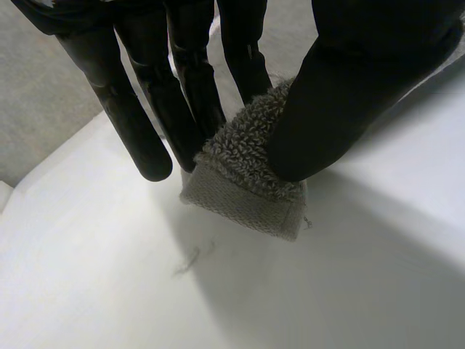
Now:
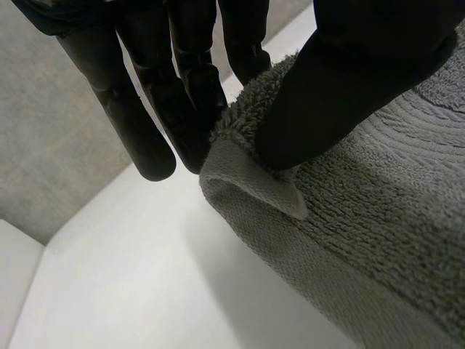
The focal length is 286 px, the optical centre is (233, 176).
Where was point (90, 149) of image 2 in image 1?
[57, 96]
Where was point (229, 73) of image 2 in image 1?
hidden
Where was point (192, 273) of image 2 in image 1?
[132, 179]
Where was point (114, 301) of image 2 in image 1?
[69, 209]
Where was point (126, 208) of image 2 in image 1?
[89, 146]
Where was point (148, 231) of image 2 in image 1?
[104, 159]
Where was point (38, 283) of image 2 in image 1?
[6, 214]
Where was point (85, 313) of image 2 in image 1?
[45, 222]
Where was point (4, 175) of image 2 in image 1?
out of view
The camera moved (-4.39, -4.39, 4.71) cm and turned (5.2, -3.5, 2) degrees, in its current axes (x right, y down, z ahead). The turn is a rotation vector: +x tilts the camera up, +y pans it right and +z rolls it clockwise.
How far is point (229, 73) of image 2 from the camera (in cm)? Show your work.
In image 1: hidden, so can't triangulate
Depth ≈ 62.4 cm
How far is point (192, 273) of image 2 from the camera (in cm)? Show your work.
In image 1: (132, 179)
Lens distortion: small
With the camera's turn undone = (132, 179) rotated by (-5.2, 3.5, -2) degrees = (151, 208)
Parallax in y = 208 − 273 = -65 px
Pixels from centre = 208 − 176 = 32 px
Depth = (focal length × move down − pixels from centre × move ahead) ÷ parallax = (286 × (-4.39) − 32 × 4.71) ÷ (-65) = (-1255.54 − 150.72) ÷ (-65) = -1406.26 ÷ (-65) = 21.6 cm
